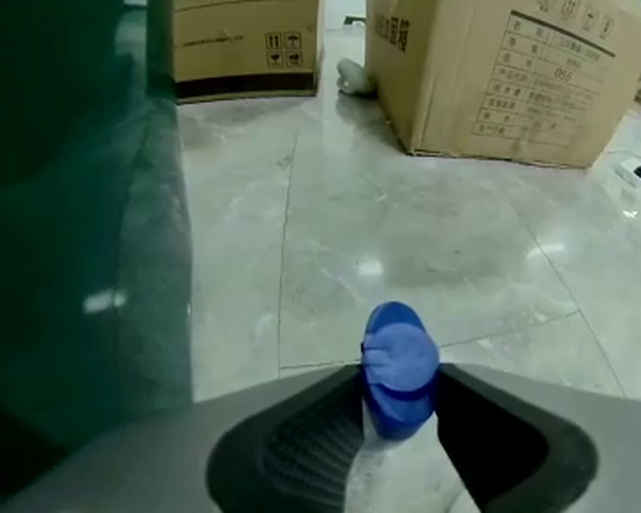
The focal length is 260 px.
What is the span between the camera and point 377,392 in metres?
0.092

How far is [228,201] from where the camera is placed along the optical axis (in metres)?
0.418

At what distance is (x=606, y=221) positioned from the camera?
0.341m

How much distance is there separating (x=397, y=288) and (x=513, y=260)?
0.183 m

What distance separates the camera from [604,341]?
8.50 inches

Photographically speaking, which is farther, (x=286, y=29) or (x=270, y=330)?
(x=286, y=29)

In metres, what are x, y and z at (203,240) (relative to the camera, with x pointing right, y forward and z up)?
(-0.162, 0.371, 0.020)

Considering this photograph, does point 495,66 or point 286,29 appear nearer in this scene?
point 495,66

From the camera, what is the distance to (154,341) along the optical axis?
0.682 ft

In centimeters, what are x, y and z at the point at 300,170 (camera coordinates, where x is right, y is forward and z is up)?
(-3.9, 46.2, 15.1)

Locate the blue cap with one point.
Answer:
(400, 372)

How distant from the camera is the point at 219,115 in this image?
25.13 inches

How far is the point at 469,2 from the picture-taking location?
0.247 meters

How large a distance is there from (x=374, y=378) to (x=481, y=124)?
51.3 cm

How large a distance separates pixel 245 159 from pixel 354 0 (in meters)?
2.616

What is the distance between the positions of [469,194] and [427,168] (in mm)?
99

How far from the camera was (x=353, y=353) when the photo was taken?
0.863 feet

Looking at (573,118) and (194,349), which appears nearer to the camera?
(194,349)
